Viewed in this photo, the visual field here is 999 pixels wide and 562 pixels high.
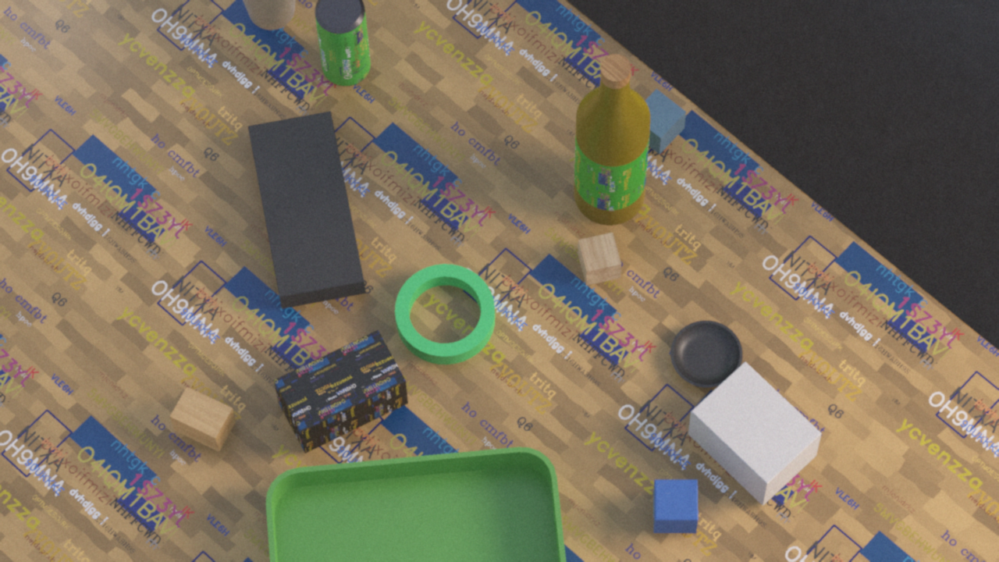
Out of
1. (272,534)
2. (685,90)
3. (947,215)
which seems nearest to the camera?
(272,534)

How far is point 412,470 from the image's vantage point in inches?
134.22

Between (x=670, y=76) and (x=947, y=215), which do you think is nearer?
(x=947, y=215)

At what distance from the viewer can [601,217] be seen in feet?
11.546

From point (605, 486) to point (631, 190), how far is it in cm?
31.1

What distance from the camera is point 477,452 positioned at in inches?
133.43

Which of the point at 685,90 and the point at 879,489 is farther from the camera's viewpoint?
the point at 685,90

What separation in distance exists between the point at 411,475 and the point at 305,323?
20.6 centimetres

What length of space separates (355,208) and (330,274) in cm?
9.9

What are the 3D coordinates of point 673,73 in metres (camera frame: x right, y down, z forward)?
(0.232, -0.276, 4.417)

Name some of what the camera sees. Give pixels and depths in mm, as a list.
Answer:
- block (203,418): 3412 mm
- box (341,391): 3395 mm

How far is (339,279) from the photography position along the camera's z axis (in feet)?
11.411

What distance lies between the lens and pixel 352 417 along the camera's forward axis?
11.201 feet

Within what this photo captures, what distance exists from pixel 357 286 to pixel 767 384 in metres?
0.445

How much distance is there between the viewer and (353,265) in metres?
3.484

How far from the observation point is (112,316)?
3.501 m

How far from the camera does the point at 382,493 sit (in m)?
3.419

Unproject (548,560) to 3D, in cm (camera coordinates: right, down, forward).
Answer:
(5.0, 28.5, 339.0)
